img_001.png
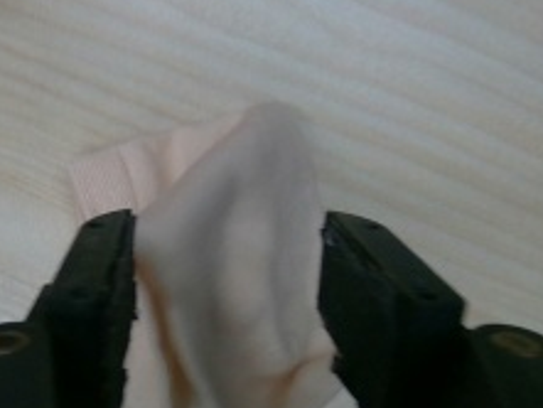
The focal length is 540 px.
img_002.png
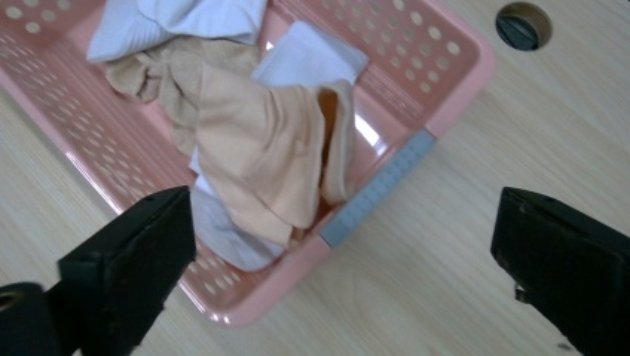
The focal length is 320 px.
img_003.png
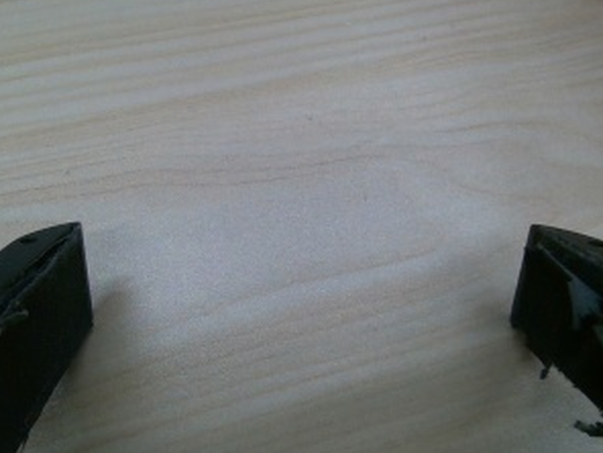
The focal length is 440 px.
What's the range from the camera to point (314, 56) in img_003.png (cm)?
14.0 centimetres

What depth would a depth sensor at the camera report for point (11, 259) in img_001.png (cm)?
17.1 centimetres

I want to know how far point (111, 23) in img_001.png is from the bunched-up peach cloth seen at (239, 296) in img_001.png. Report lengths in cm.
9.9 centimetres

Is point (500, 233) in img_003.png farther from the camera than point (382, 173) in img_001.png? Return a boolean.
False

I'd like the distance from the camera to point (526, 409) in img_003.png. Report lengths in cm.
10.0 centimetres

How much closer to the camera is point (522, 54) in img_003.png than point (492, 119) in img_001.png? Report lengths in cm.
5.0 centimetres

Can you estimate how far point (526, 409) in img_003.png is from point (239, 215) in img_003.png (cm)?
7.8 centimetres

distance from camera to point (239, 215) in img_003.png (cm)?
11.4 centimetres

